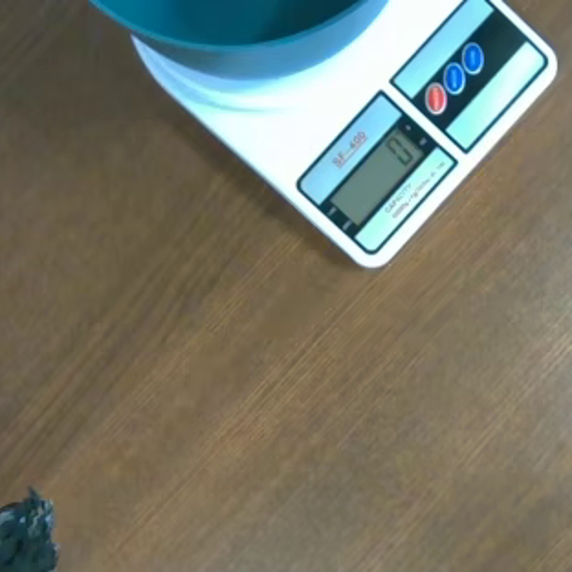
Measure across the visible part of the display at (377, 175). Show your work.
Real size ~ 5.2 cm
Opposite edges: (343, 213), (410, 141)
Size in pixels = sqrt((410 - 343)**2 + (213 - 141)**2) = 98 px
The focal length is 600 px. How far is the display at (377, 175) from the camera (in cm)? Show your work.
Depth = focal length * real size / size in pixels = 600 * 5.2 / 98 = 31.8 cm
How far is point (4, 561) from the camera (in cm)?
8.2
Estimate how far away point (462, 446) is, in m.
0.32
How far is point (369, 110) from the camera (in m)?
0.31
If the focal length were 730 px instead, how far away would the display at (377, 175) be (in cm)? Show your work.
Depth = focal length * real size / size in pixels = 730 * 5.2 / 98 = 38.7 cm
